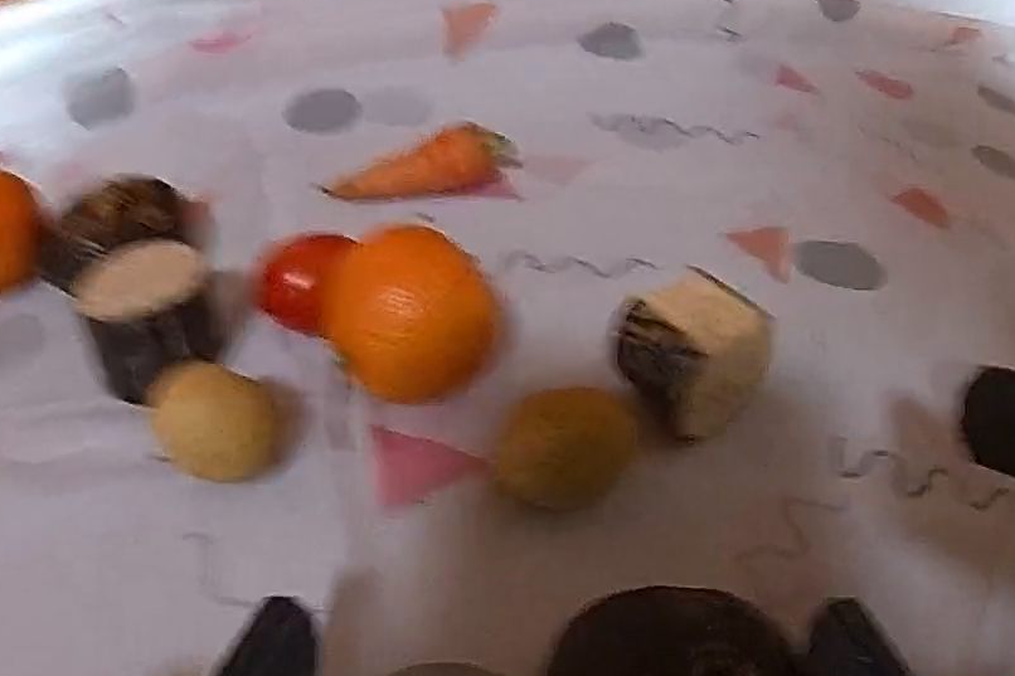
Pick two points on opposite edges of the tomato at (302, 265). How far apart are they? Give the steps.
Actual size ≈ 2.4 cm
Edge pixels: (281, 324), (315, 233)
Size in the image = sqrt((315 - 281)^2 + (324 - 233)^2) = 97 px
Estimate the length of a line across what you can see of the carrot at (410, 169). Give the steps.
Actual size ≈ 6.4 cm
Edge pixels: (324, 192), (513, 144)
Size in the image = sqrt((513 - 324)^2 + (192 - 144)^2) = 195 px
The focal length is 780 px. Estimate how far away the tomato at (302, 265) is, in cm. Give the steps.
Depth = focal length * actual size / size in the image = 780 * 2.4 / 97 = 19.3 cm
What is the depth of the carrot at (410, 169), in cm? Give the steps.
Depth = focal length * actual size / size in the image = 780 * 6.4 / 195 = 25.6 cm
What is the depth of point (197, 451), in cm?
14.4
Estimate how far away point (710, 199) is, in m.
0.255
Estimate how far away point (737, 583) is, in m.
0.148
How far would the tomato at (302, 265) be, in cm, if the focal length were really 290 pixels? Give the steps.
Depth = focal length * actual size / size in the image = 290 * 2.4 / 97 = 7.2 cm
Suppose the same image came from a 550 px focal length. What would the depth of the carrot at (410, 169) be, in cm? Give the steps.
Depth = focal length * actual size / size in the image = 550 * 6.4 / 195 = 18.1 cm
